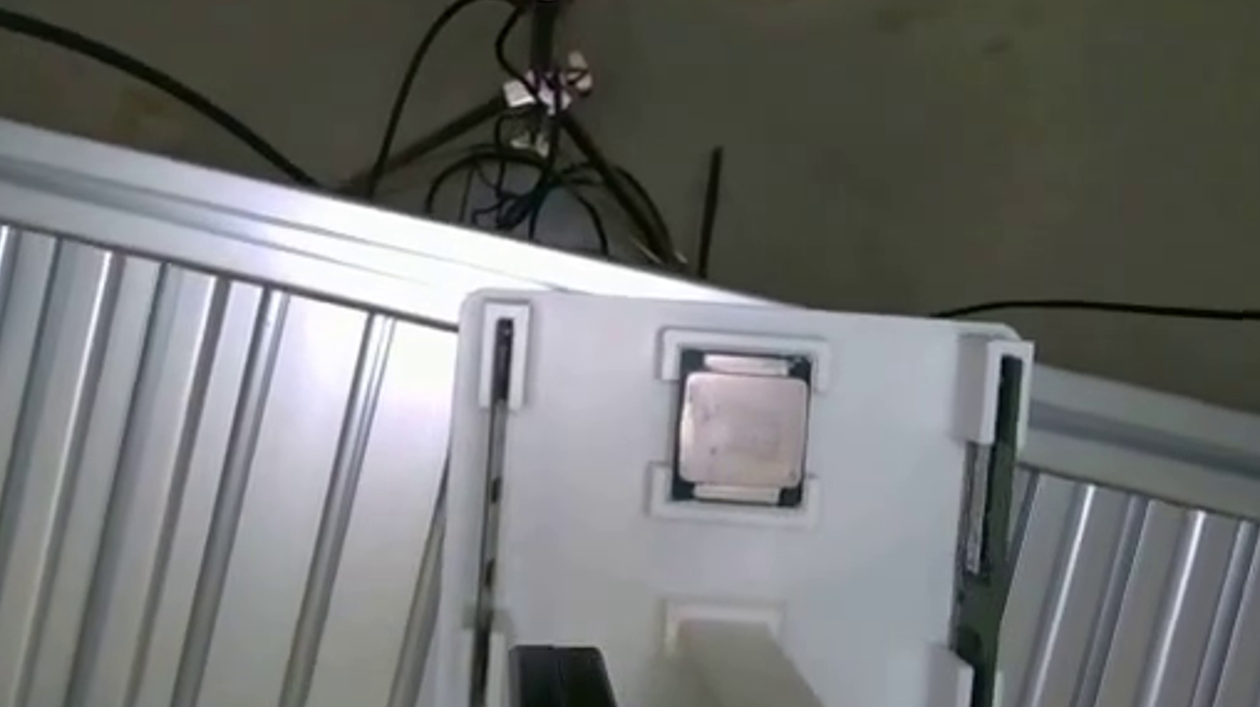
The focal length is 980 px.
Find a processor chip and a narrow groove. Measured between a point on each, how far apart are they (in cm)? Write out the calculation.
Processor chip: at (745, 403), depth ≈ 32.9 cm
Narrow groove: at (380, 328), depth ≈ 35.5 cm
Difference in the image plane ≈ 12.8 cm
Depth difference = 35.5 − 32.9 = 2.6 cm
Distance = √(difference in the image plane² + depth difference²) = √(12.8² + 2.6²) = 13.1 cm
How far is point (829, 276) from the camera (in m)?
1.186
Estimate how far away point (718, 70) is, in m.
1.194
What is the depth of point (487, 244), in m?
0.353
